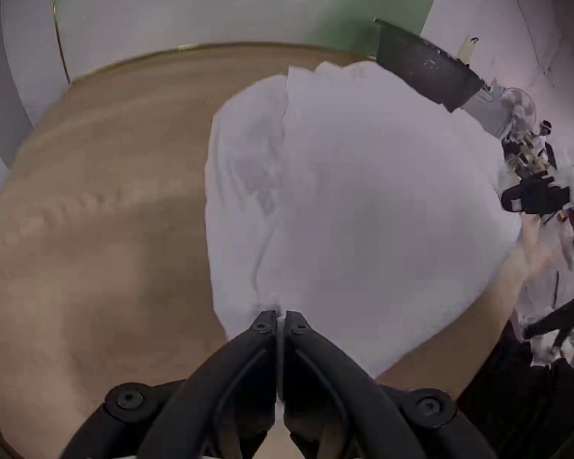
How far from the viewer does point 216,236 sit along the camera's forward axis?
136 millimetres

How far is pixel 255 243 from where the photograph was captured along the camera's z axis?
138 millimetres

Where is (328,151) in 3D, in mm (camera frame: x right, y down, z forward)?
(40, -74, 192)

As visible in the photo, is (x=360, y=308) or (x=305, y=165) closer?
(x=360, y=308)

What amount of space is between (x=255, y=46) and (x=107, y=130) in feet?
1.371

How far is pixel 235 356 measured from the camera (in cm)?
6.9

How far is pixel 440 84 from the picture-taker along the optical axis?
0.357 meters

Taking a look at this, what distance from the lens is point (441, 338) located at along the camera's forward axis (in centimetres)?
13.1

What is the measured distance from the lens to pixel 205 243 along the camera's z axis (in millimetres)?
136

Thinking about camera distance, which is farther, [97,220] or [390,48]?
[390,48]

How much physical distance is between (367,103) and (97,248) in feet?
1.195

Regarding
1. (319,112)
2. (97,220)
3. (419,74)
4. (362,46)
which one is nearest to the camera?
(97,220)

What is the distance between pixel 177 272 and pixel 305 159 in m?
0.136

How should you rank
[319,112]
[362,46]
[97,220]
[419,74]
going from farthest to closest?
[362,46] → [419,74] → [319,112] → [97,220]

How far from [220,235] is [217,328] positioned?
5.9cm

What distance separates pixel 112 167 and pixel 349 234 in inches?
8.57

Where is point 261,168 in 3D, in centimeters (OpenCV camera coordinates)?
(-2.0, -4.9, 16.5)

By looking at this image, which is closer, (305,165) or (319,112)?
(305,165)

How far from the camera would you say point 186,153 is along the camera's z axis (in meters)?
0.173

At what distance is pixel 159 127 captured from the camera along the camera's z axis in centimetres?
18.6

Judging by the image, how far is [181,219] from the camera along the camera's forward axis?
14.1cm

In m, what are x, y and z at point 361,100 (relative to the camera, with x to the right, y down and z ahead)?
(0.112, -0.192, 0.271)

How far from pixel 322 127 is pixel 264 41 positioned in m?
0.447
